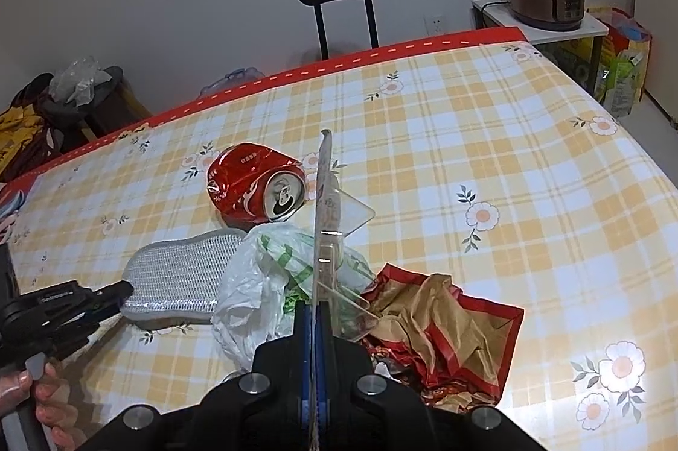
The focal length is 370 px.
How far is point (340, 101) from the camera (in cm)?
46.6
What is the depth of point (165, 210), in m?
0.46
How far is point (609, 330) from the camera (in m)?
0.20
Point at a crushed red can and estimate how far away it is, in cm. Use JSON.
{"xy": [256, 186], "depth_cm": 34.4}
